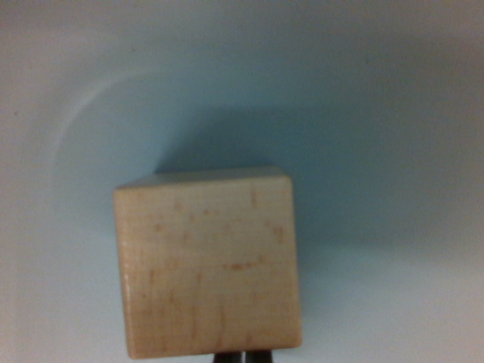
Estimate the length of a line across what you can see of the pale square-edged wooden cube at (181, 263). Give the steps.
Actual size ≈ 4.3 cm
Edges: (119, 268), (296, 255)
Size in pixels = √((296 − 119)² + (268 − 255)²) = 177 px
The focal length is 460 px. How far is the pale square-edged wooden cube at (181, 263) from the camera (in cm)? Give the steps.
Distance from the camera = focal length × actual size ÷ size in pixels = 460 × 4.3 ÷ 177 = 11.2 cm
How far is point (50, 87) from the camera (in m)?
0.153
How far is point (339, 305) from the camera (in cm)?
16.1
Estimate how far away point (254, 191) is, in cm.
11.1
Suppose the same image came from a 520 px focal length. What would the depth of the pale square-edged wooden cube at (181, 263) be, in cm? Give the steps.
Distance from the camera = focal length × actual size ÷ size in pixels = 520 × 4.3 ÷ 177 = 12.6 cm
